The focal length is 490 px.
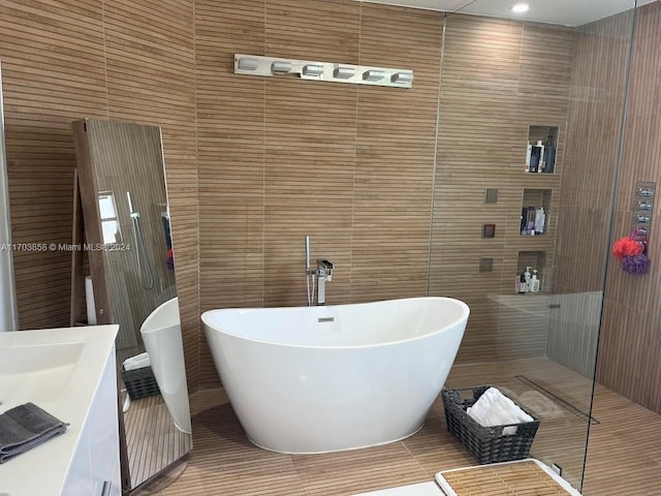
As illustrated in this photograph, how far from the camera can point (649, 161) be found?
341 cm

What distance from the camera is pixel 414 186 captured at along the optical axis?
3.83 meters

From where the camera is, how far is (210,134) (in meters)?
3.32

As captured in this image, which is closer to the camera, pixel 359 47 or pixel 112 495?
pixel 112 495

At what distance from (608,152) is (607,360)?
196 centimetres

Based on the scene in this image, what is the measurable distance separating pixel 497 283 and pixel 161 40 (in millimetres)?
2700

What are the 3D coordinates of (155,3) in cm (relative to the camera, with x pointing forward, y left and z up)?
(285, 102, 142)

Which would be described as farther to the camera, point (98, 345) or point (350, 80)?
point (350, 80)

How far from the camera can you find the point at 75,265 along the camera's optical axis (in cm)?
231

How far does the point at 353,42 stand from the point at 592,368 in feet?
8.49

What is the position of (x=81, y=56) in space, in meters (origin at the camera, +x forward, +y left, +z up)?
(2.41, 1.23, 0.94)

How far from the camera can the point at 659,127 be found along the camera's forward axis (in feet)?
10.9

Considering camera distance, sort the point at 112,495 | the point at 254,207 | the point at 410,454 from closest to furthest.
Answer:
the point at 112,495, the point at 410,454, the point at 254,207

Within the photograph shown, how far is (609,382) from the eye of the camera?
149 inches

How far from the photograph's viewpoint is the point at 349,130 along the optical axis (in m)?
3.59

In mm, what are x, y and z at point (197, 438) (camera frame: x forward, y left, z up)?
(2986, 808, -1161)

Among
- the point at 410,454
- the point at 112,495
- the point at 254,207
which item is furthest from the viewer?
the point at 254,207

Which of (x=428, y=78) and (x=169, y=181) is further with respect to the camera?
(x=428, y=78)

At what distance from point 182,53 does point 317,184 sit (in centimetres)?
124

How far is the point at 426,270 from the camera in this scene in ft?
13.0

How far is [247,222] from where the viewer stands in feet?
11.4

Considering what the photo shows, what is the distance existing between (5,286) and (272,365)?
128 cm

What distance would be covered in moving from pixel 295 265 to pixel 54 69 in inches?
76.6
